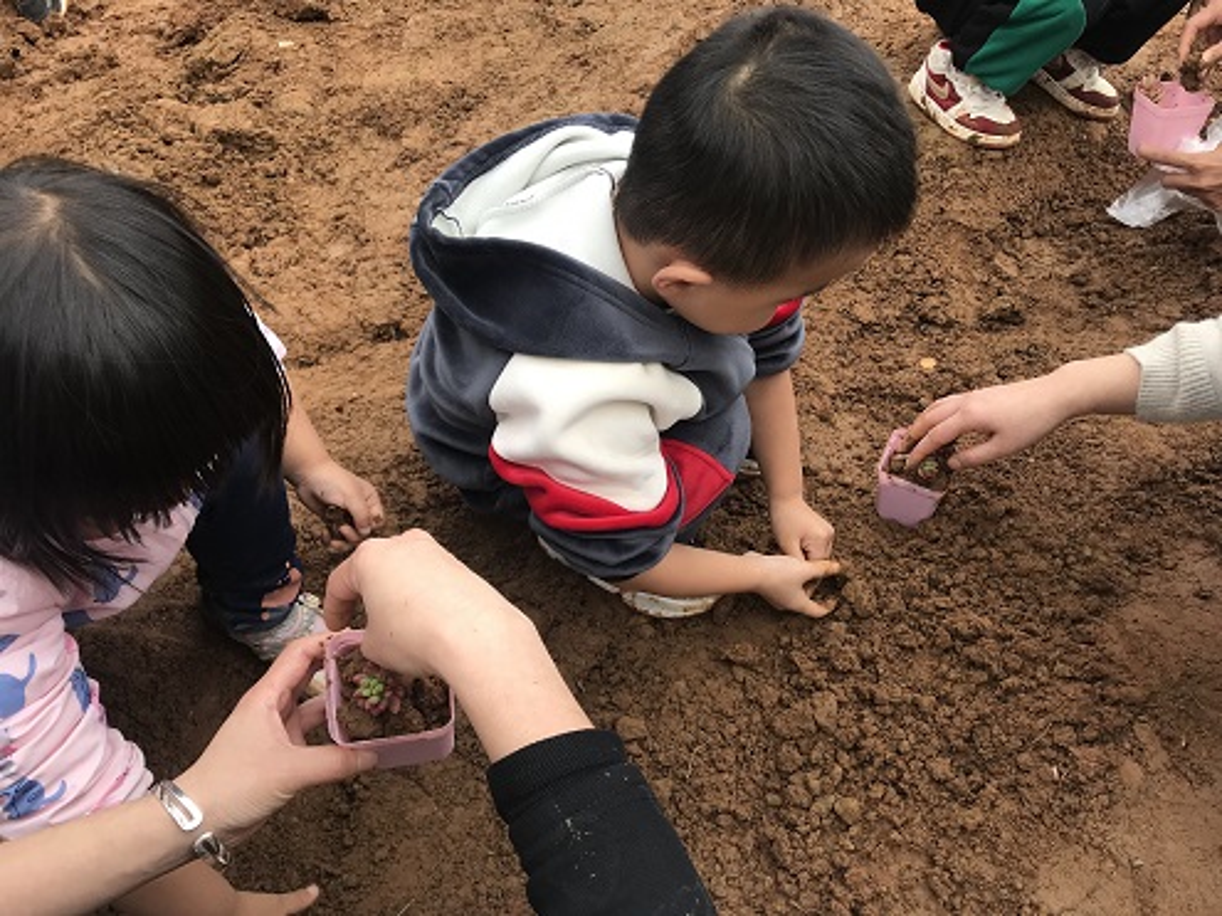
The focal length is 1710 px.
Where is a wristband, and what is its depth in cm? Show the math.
Location: (191, 823)
Endpoints: (161, 781), (225, 865)
Span in pixels = √((225 − 161)² + (865 − 781)²) = 106 px
Real span ≈ 5.6 cm
Distance = focal length × real span / span in pixels = 1710 × 5.6 / 106 = 90.3 cm
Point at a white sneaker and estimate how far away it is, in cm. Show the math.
Location: (648, 598)
Endpoints: (539, 544), (702, 613)
Span in pixels = √((702 − 539)² + (613 − 544)²) = 177 px
Real span ≈ 12.5 cm
Distance = focal length × real span / span in pixels = 1710 × 12.5 / 177 = 120.8 cm
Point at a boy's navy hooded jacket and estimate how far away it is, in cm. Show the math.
Location: (571, 356)
Endpoints: (482, 149), (660, 559)
Span in pixels = √((660 − 482)² + (559 − 149)²) = 447 px
Real span ≈ 27.9 cm
Distance = focal length × real span / span in pixels = 1710 × 27.9 / 447 = 106.7 cm
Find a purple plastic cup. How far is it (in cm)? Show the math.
Location: (381, 746)
Endpoints: (324, 662), (430, 761)
Span in pixels = √((430 − 324)² + (761 − 662)²) = 145 px
Real span ≈ 8.3 cm
Distance = focal length × real span / span in pixels = 1710 × 8.3 / 145 = 97.9 cm
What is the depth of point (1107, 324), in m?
1.430
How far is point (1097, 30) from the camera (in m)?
1.591
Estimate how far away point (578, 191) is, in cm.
108.1
